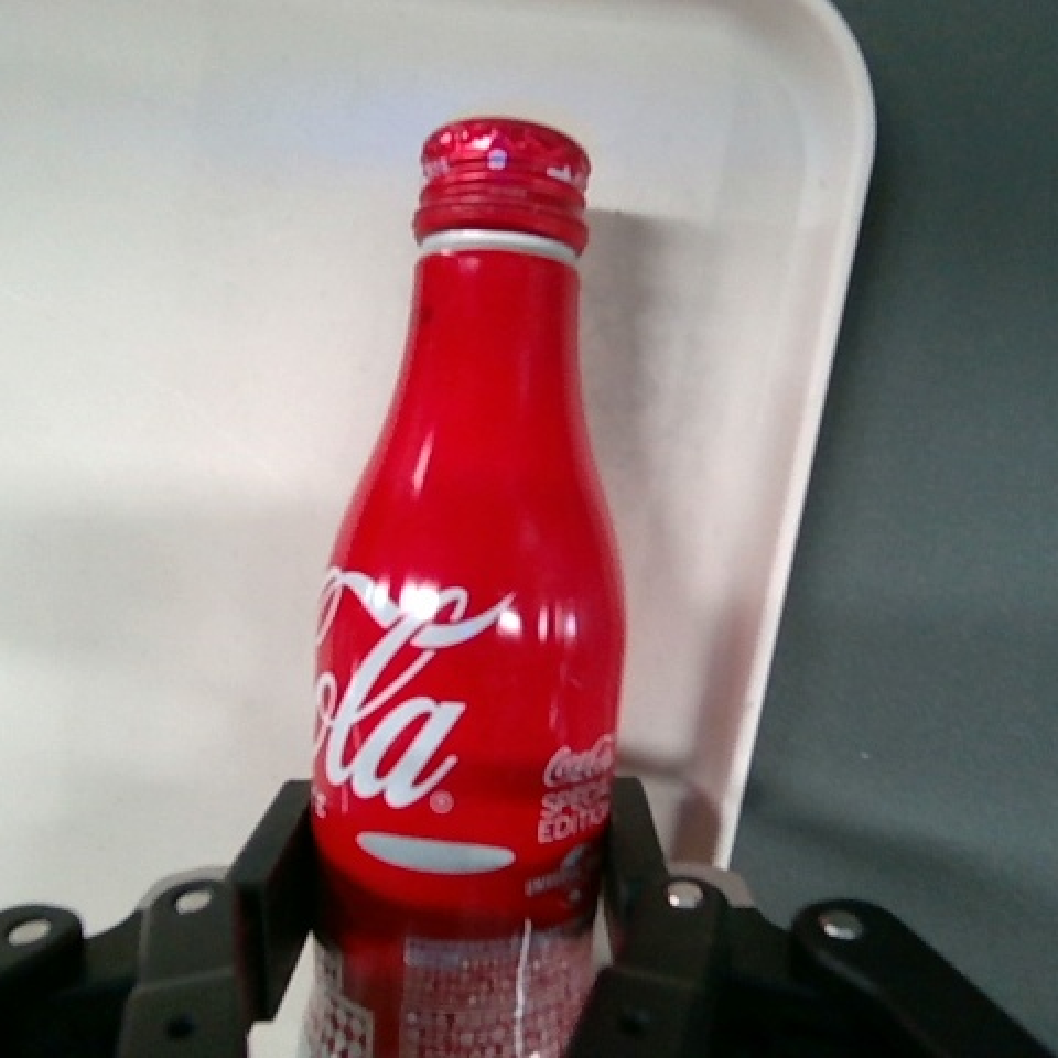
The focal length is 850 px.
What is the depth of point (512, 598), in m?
0.119
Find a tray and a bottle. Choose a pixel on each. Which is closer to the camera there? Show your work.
Tray: at (78, 441), depth: about 19.1 cm
Bottle: at (468, 640), depth: about 11.8 cm
Compare the depths: 11.8 < 19.1
Closer: bottle
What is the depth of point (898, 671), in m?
0.165
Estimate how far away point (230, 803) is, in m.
0.187
